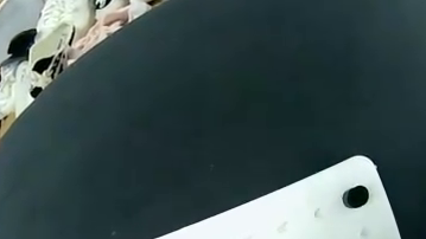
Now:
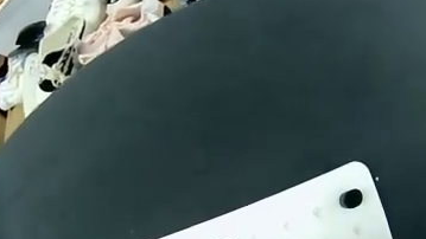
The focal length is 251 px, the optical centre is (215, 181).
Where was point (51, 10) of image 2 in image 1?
[41, 17]
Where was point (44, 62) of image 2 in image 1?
[34, 69]
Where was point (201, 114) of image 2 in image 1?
[189, 109]
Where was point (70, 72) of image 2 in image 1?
[59, 75]
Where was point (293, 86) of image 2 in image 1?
[288, 78]
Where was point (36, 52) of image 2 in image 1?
[26, 60]
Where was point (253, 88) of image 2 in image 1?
[245, 80]
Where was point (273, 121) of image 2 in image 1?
[267, 115]
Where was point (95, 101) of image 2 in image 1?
[82, 100]
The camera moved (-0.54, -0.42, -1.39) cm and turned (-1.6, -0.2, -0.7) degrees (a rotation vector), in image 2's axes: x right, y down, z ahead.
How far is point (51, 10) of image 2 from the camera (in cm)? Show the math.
In image 1: (41, 17)
Lens distortion: too large to triangulate
Estimated depth ≈ 49.5 cm
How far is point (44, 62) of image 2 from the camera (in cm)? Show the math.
In image 1: (34, 69)
Lens distortion: too large to triangulate
Estimated depth ≈ 44.5 cm
